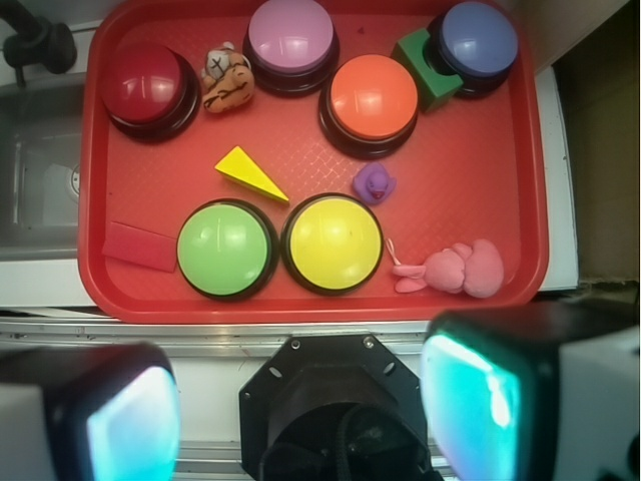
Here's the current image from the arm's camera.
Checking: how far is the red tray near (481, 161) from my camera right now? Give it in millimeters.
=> 297 mm
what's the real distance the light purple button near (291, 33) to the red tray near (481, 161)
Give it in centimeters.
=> 20.1 cm
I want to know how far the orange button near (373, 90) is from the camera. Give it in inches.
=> 10.3 in
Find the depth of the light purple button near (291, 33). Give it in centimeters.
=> 26.4 cm
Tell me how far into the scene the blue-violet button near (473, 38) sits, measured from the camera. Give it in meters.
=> 0.260 m
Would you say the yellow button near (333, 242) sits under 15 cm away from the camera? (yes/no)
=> No
